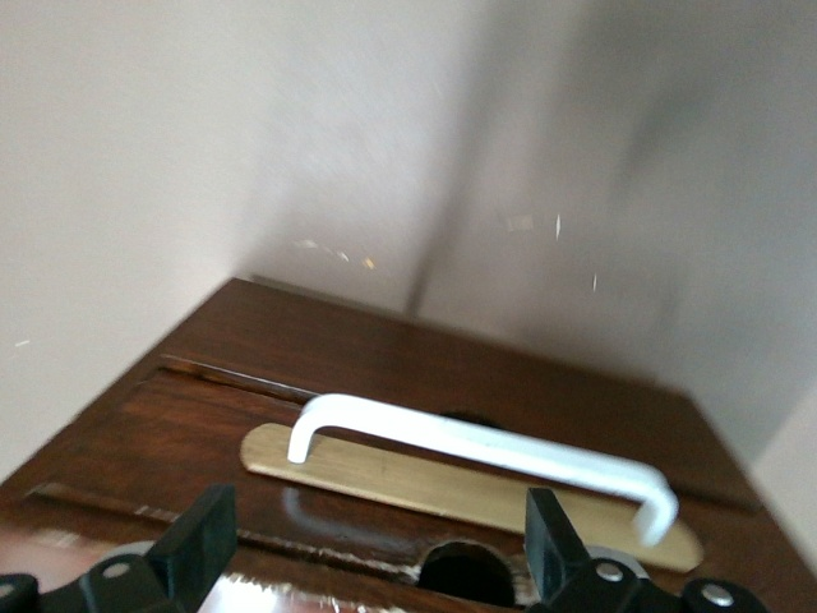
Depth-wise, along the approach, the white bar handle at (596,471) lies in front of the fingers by 0.033 metres.
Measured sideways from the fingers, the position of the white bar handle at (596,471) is 0.084 metres right.
